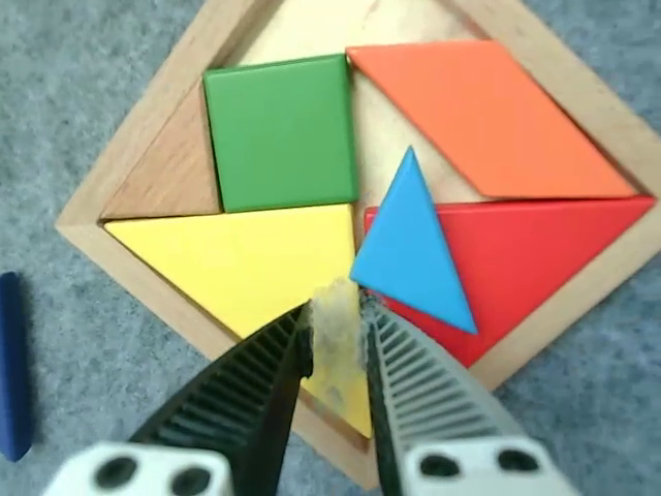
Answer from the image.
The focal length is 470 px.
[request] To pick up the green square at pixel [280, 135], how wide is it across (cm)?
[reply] About 4 centimetres.
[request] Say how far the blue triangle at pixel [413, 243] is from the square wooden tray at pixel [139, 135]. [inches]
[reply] Roughly 3 inches in a straight line.
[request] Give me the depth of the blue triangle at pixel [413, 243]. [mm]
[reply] Around 111 millimetres.
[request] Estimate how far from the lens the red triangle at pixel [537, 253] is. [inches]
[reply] The red triangle at pixel [537, 253] sits about 5 inches away.
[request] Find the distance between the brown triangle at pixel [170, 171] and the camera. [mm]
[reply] About 123 millimetres from the camera.
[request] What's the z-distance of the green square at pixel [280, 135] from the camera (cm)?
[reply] Depth: 12 centimetres.
